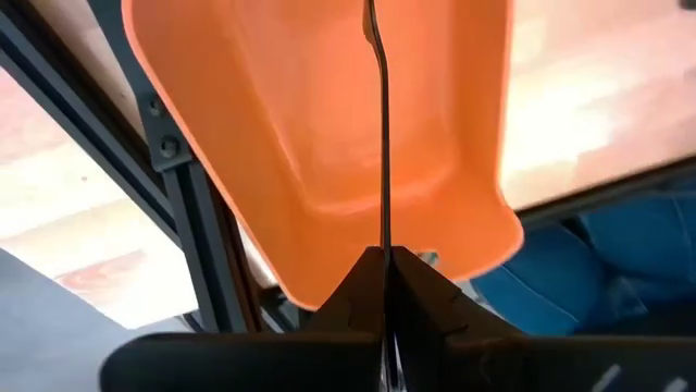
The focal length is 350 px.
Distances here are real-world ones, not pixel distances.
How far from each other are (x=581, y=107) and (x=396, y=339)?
0.249m

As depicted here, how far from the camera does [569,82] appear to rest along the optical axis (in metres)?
0.238

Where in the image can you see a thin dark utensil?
[383, 130]

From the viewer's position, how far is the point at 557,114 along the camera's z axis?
255 mm

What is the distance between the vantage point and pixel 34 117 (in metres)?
0.196

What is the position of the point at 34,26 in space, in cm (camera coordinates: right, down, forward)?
(-14.8, -8.1, 16.3)

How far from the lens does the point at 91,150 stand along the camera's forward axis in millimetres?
197

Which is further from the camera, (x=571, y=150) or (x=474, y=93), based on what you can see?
(x=571, y=150)

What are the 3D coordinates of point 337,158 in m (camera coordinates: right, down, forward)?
(-0.010, -0.029, 0.249)

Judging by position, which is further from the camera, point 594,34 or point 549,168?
point 549,168

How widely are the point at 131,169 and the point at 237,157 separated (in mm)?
93

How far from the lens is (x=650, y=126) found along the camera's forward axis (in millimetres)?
278

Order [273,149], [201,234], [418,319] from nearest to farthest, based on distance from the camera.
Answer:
1. [418,319]
2. [201,234]
3. [273,149]

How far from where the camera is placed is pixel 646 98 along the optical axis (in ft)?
0.845

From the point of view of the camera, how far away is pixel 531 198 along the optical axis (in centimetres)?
31.5

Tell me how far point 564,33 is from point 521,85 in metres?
0.037

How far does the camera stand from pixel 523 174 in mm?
293

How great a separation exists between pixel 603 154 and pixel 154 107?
0.326m
